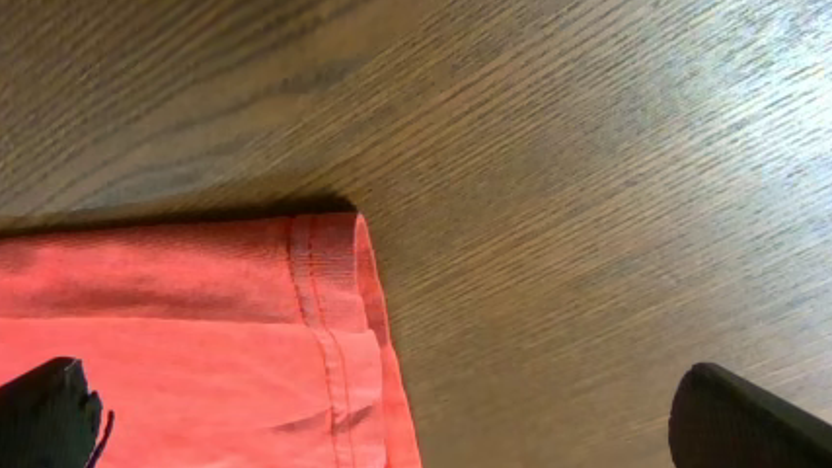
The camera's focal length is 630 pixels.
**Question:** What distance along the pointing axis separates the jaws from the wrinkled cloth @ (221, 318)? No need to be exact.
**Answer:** 4 in

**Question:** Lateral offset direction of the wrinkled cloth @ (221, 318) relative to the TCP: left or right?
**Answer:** Left

